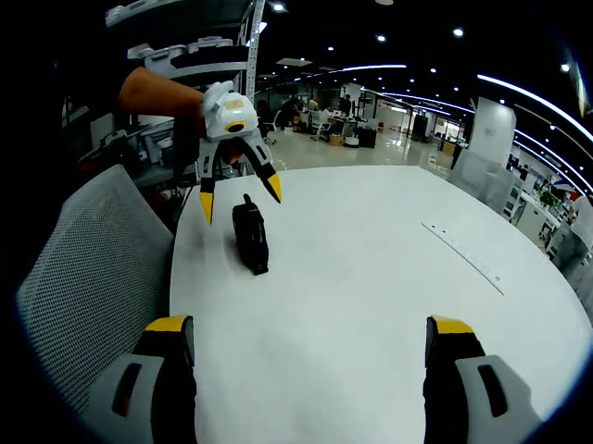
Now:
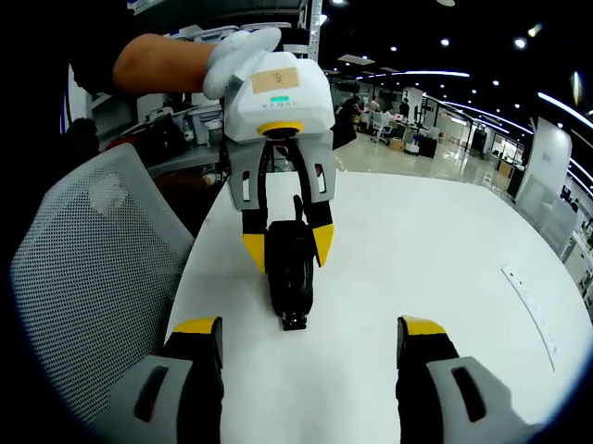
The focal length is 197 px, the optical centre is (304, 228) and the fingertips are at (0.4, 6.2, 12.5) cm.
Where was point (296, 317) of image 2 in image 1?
[261, 263]
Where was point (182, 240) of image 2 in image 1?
[164, 239]
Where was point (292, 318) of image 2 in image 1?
[258, 264]
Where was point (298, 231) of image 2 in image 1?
[251, 207]
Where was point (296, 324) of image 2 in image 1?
[262, 268]
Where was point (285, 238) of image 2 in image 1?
[242, 213]
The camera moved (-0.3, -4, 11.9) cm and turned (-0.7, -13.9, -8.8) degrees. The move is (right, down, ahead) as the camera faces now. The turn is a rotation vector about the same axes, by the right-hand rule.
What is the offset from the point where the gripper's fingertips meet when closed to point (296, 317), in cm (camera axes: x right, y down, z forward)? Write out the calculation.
Match in image 1: (261, 263)
Lens distortion: small
Corrected for the turn = (261, 263) rotated by (0.7, 13.9, 8.8) degrees = (305, 256)
Parallax in y = 256 - 317 = -61 px
Pixels from centre = 256 - 228 = 28 px
Depth = (focal length * move down - pixels from centre * move ahead) / parallax = (197 * (-4) - 28 * 11.9) / (-61) = (-788 - 333.2) / (-61) = -1121.2 / (-61) = 18.4 cm
Right of the camera ≈ -0.7 cm
Down from the camera ≈ 9.1 cm
Offset = (right, down, depth) - fingertips = (-0.7, 9.1, 18.4) - (0.4, 6.2, 12.5) = (-1.1, 2.9, 5.9) cm
Would closing now pinch that exact spot? no
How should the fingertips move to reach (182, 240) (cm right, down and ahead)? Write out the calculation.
Match in image 1: (164, 239)
Lens distortion: too large to triangulate
Depth by eye ≈ 27.7 cm
Right of the camera ≈ -19.9 cm
Down from the camera ≈ 2.1 cm
Offset = (right, down, depth) - fingertips = (-19.9, 2.1, 27.7) - (0.4, 6.2, 12.5) = (-20.3, -4.1, 15.2) cm
Would closing now pinch that exact spot? no
